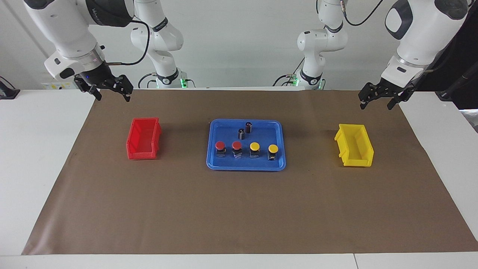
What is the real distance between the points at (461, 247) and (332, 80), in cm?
152.1
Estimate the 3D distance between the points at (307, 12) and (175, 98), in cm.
106.6
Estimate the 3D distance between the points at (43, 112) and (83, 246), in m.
0.73
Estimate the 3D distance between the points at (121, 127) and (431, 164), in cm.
141.3
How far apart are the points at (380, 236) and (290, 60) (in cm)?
141.4
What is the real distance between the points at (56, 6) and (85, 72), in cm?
17.1
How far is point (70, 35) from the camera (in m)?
0.49
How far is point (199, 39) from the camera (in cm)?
167.7
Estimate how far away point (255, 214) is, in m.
0.86
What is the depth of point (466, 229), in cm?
85.0
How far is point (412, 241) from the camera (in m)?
0.82
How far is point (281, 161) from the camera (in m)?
0.98
